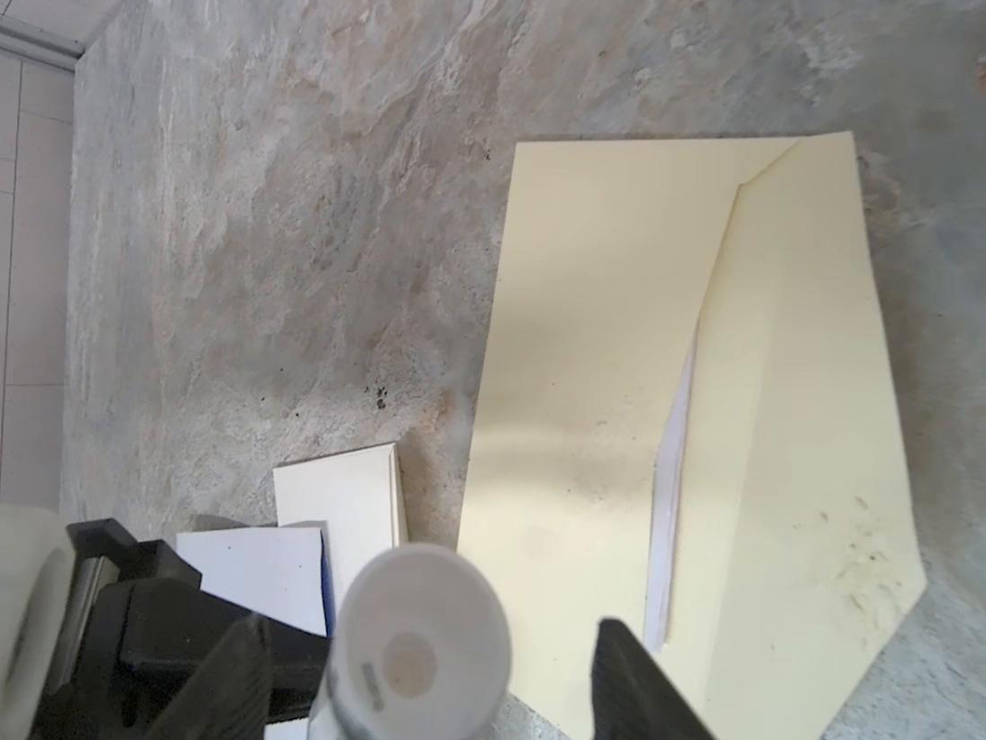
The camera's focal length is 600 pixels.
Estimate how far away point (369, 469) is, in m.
0.328
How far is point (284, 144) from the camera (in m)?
0.408
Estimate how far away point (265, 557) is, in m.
0.380
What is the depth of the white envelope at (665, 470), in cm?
22.1
